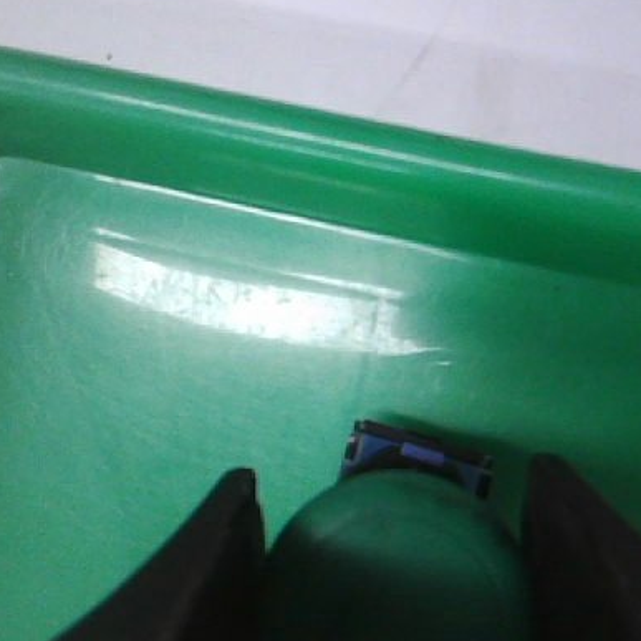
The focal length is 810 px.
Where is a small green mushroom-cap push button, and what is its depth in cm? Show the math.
Location: (396, 605)
Edge pixels: (265, 595), (527, 595)
Size in the image = 527 - 265 = 262 px
True size: about 3.4 cm
Distance from the camera = focal length * true size / size in the image = 810 * 3.4 / 262 = 10.5 cm
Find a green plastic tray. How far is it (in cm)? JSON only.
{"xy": [201, 277], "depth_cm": 19.3}
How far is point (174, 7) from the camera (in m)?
0.20
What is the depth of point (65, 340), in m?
0.20
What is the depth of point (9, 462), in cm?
19.7
